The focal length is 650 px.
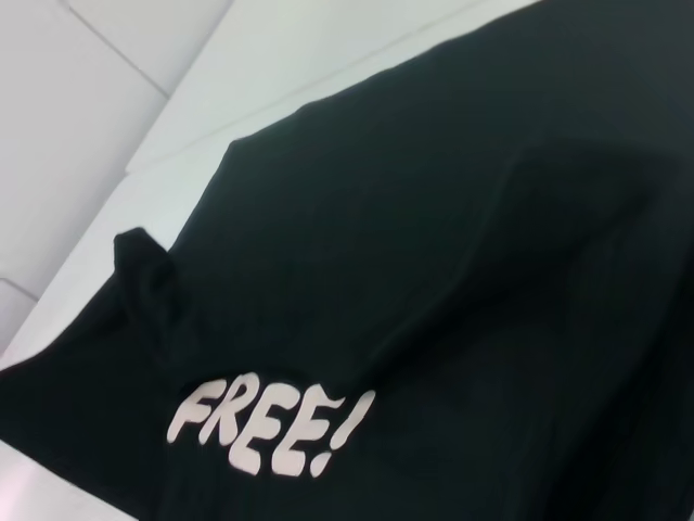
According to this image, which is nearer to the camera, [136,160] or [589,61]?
[589,61]

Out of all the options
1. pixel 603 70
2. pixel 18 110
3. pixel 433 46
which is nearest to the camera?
pixel 603 70

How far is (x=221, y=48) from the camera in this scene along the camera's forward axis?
41.82 inches

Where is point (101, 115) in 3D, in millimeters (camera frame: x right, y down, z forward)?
(-399, -233, 1049)

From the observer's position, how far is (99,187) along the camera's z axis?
3.432ft

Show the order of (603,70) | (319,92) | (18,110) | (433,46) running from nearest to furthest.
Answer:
(603,70) → (433,46) → (319,92) → (18,110)

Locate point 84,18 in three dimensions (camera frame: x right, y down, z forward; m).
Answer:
(-0.419, -0.378, 1.030)

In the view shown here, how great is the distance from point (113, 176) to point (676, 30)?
900 mm

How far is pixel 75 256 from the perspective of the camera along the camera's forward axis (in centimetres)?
91.6

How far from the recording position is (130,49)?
1.08m

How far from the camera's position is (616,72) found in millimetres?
366

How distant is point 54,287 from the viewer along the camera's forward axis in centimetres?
89.4

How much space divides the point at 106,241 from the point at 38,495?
1.267ft

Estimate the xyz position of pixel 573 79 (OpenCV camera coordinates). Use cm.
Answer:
(12.8, -10.7, 38.7)

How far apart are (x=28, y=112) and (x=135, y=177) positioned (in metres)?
0.19

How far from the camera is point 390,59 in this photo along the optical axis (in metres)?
0.59

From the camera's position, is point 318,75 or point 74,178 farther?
point 74,178

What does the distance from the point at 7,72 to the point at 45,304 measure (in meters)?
0.35

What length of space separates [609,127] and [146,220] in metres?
0.59

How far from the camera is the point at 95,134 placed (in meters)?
1.04

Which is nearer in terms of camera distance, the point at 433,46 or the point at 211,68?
the point at 433,46

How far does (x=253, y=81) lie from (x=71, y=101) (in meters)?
0.36

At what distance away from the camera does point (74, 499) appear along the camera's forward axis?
0.50m
